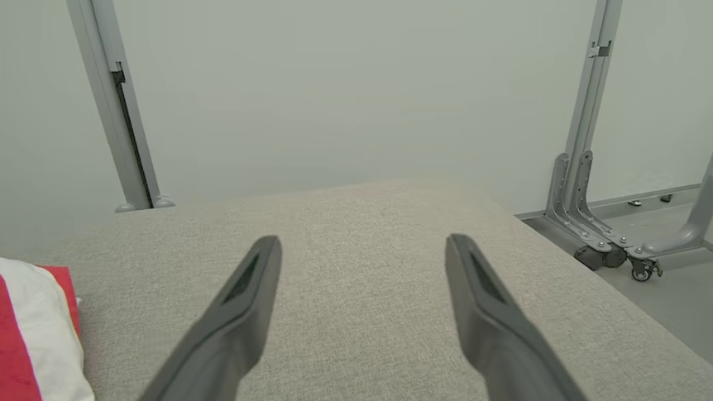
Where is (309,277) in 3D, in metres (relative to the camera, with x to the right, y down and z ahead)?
(-0.039, 0.065, 0.349)

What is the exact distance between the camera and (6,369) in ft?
0.710

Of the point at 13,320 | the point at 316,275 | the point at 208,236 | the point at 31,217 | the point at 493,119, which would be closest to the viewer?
the point at 13,320

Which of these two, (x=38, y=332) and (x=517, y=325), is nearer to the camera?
(x=517, y=325)

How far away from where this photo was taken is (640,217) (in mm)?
1215

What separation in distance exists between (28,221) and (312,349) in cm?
75.6

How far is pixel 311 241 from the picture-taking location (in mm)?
404

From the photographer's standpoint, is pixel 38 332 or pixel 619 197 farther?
pixel 619 197

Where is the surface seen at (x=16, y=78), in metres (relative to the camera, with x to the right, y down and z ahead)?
(-0.565, -0.201, 0.653)

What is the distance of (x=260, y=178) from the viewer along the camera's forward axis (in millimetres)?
856

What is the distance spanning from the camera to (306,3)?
729mm

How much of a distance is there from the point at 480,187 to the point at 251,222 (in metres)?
0.717

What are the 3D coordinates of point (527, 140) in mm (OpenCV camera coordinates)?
(418, -146, 1003)

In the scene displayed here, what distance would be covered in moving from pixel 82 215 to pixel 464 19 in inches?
33.39

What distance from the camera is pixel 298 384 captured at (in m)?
0.253

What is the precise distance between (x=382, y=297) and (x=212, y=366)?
265 millimetres

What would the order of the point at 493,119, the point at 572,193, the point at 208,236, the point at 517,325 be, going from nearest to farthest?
the point at 517,325 → the point at 208,236 → the point at 493,119 → the point at 572,193

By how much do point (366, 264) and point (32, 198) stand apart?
71.7 centimetres

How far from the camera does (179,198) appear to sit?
0.824m

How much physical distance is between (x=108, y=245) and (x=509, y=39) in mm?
838

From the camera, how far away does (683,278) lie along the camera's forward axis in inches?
37.70

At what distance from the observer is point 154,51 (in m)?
0.697

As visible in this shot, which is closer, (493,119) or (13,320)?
(13,320)
